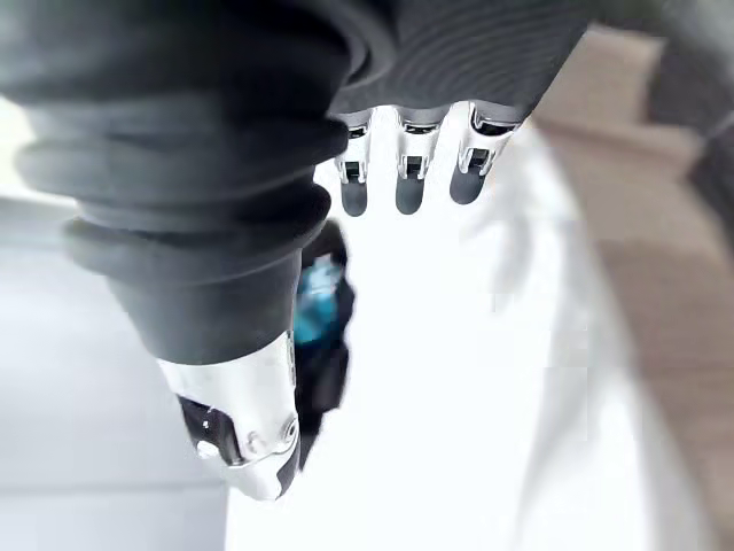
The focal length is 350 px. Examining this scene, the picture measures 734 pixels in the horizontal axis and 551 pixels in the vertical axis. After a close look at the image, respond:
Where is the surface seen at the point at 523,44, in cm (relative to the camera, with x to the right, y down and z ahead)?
(3.3, -4.9, 7.0)

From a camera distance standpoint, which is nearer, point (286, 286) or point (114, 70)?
point (114, 70)

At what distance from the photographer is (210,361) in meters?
0.069

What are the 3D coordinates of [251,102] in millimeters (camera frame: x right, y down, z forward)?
(-15, -25, 47)

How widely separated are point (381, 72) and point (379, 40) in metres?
0.011

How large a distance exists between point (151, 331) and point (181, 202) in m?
0.027

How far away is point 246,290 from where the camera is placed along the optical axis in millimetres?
64

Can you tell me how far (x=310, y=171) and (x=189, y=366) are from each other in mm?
44

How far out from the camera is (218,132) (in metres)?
0.046

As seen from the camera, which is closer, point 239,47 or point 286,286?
point 239,47

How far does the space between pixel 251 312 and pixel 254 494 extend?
49 mm

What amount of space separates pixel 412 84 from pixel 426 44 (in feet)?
0.039

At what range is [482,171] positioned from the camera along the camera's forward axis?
179 mm

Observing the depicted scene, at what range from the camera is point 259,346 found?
73mm

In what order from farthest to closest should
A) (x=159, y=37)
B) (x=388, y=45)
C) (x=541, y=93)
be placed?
(x=541, y=93)
(x=388, y=45)
(x=159, y=37)

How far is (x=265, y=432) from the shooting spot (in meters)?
0.081

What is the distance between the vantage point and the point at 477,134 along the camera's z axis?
0.489 feet

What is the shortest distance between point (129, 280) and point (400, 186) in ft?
0.488

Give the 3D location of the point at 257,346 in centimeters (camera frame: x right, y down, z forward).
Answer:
(-2.1, 1.2, 7.2)

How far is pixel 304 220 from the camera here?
0.064 metres

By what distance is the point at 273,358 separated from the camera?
0.251ft

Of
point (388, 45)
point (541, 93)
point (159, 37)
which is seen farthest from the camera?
point (541, 93)

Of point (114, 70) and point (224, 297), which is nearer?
point (114, 70)
